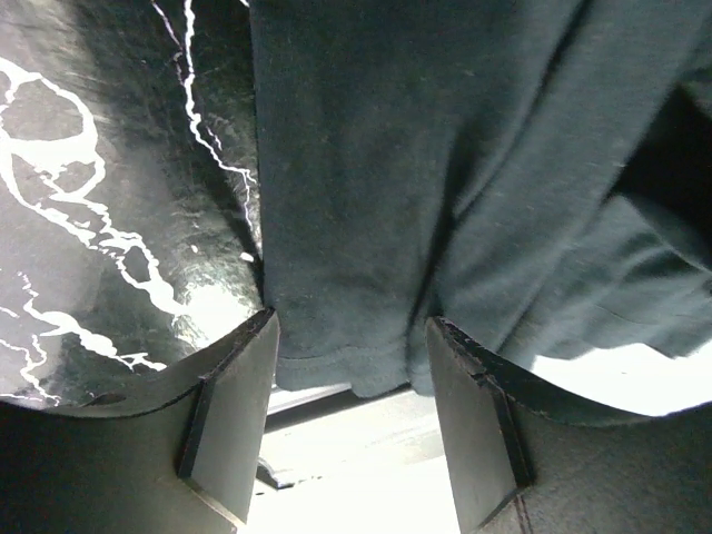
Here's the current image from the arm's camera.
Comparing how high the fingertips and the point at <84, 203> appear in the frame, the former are lower.
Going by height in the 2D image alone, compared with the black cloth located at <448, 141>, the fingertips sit lower.
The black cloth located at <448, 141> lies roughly 7.1 centimeters from the fingertips.
